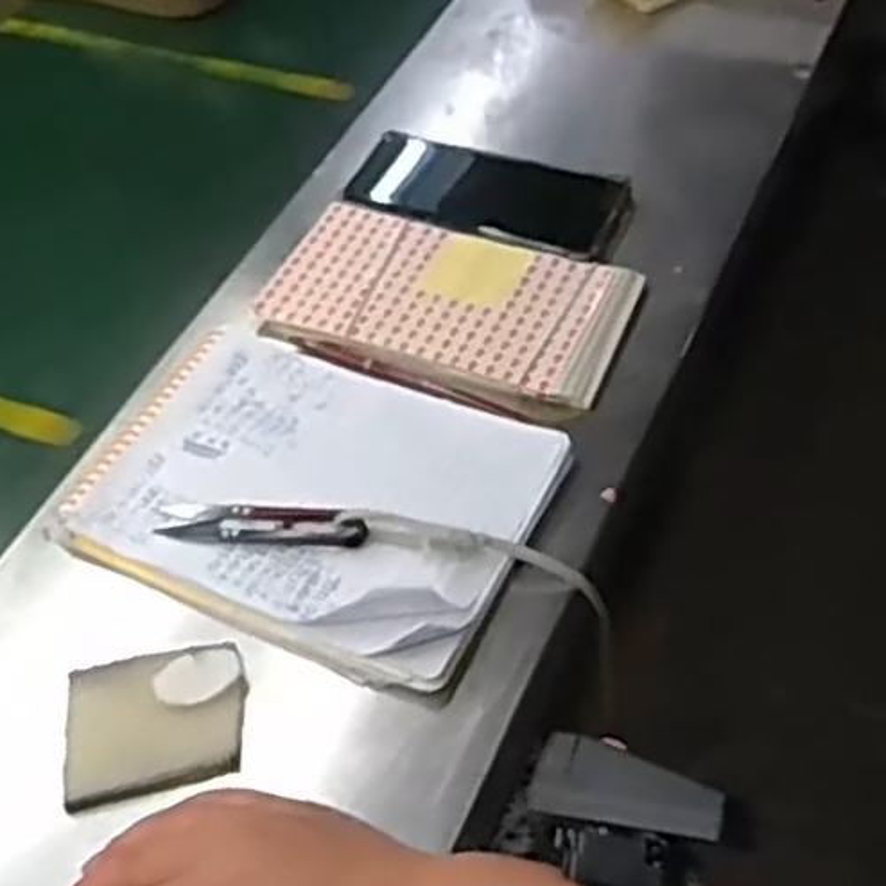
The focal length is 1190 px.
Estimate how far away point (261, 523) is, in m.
0.56
